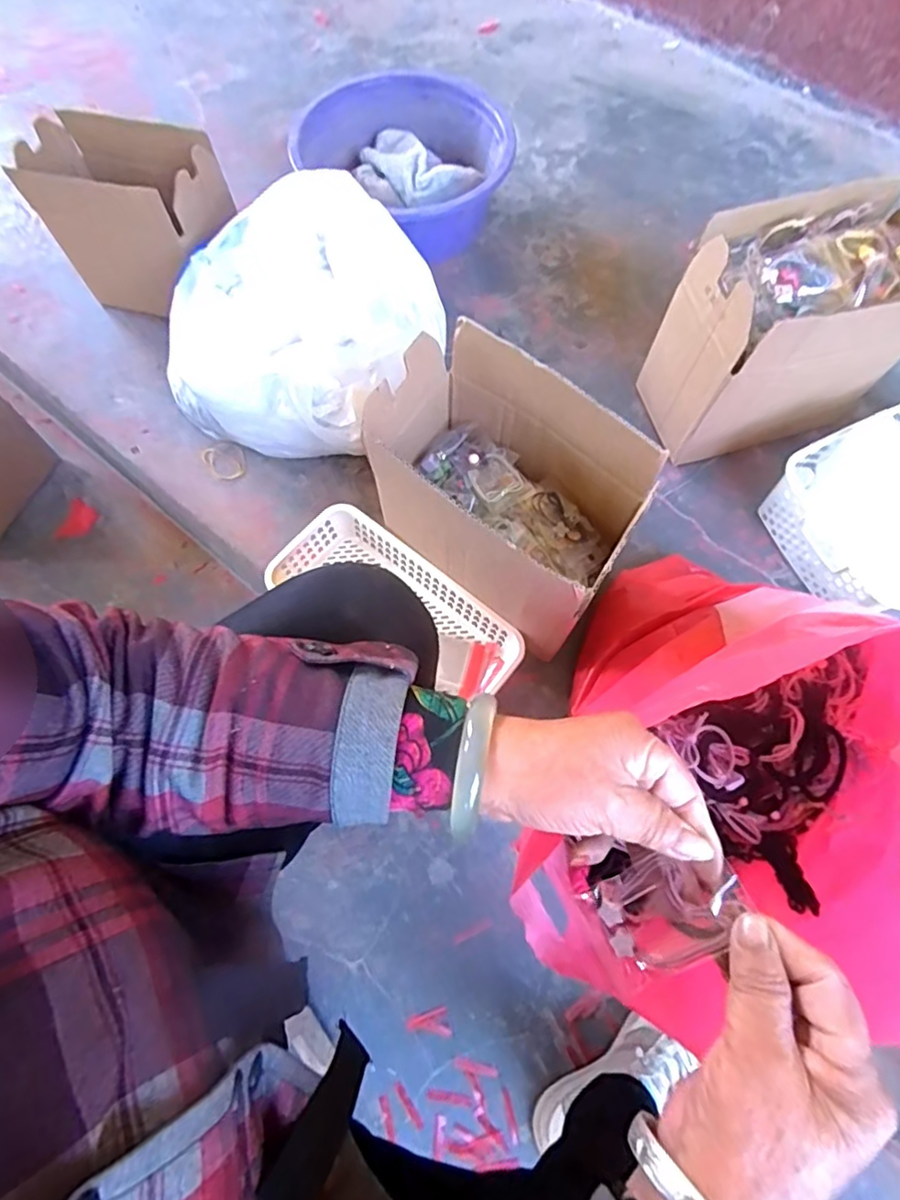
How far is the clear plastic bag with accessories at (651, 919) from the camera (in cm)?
28.9
